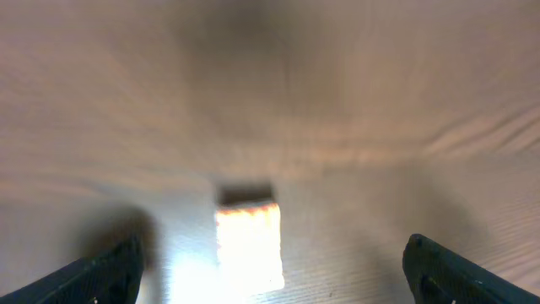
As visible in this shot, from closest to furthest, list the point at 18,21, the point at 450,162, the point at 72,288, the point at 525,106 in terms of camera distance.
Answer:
the point at 72,288 → the point at 18,21 → the point at 450,162 → the point at 525,106

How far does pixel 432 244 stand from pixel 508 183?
0.346 m

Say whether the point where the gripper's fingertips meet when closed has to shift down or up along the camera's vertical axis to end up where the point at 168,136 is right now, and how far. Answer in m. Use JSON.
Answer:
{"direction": "up", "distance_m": 0.048}

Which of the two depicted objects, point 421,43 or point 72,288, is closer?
point 72,288

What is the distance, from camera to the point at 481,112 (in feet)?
1.057

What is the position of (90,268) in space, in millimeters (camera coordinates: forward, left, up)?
(71, 48, -30)

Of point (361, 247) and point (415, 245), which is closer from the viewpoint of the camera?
point (415, 245)

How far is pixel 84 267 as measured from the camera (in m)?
0.070

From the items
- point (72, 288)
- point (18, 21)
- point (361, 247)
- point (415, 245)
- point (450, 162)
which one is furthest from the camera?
point (450, 162)

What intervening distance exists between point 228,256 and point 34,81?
208 millimetres

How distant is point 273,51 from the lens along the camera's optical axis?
0.261m

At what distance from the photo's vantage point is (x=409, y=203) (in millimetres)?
298

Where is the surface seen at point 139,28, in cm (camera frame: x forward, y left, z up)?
(23.3, 11.4, 10.6)

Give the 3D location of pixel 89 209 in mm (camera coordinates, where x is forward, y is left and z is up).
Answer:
(224, 150, -47)

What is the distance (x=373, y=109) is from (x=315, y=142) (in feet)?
0.244

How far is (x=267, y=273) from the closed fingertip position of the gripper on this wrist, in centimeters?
15.1

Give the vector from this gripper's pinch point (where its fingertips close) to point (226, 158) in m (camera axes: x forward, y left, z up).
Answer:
(0.156, 0.041, 0.028)

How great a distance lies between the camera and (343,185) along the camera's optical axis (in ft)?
0.916

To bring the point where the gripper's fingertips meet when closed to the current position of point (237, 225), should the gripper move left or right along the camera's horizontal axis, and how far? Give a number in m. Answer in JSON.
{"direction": "left", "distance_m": 0.027}

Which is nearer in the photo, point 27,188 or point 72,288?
point 72,288

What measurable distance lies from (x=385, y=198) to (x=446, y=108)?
127mm

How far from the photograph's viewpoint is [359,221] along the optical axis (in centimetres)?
28.4

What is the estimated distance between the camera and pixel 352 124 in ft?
0.922

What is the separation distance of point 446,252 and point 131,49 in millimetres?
257

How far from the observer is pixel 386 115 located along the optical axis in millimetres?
291

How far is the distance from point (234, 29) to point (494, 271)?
0.406 m

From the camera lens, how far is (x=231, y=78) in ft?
0.826
